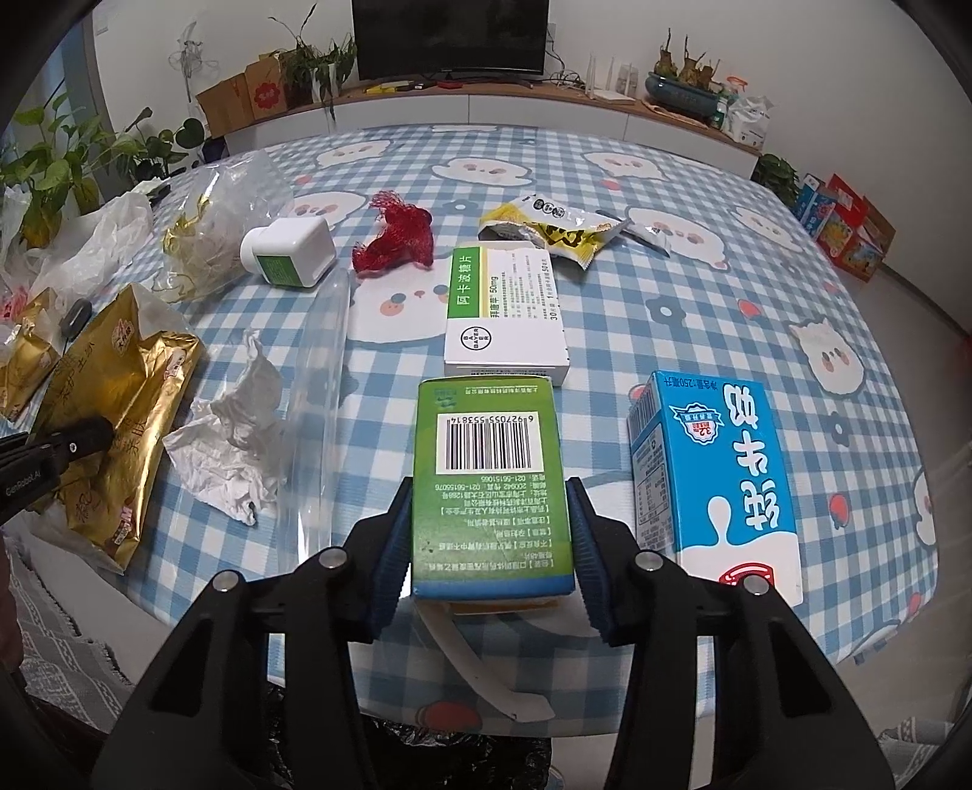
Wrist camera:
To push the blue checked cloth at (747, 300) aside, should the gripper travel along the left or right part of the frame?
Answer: Right
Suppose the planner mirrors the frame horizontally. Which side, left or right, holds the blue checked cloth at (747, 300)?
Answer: Left
